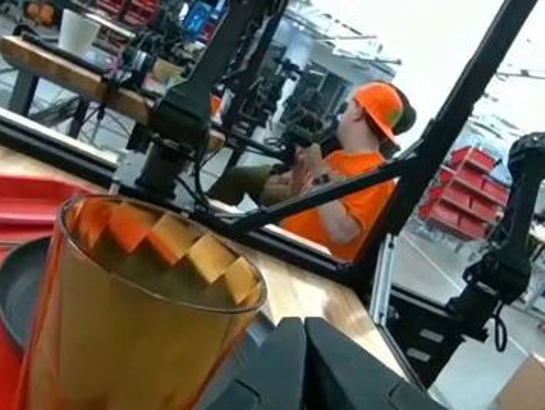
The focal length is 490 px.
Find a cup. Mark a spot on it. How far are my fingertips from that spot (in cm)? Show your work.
Where the fingertips would meet: pixel (308, 341), depth ≈ 11.0 cm
Cup: pixel (139, 336), depth ≈ 17.7 cm
Forward = object depth − fingertip depth = 17.7 − 11.0 = 6.7 cm
Right of the fingertips ≈ -5.4 cm
Down from the fingertips ≈ 1.0 cm
Distance = √(forward² + right² + down²) = √(6.7² + (-5.4)² + 1.0²) = 8.7 cm
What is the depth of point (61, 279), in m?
0.182
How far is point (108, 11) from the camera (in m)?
2.213
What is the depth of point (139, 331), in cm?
17.6
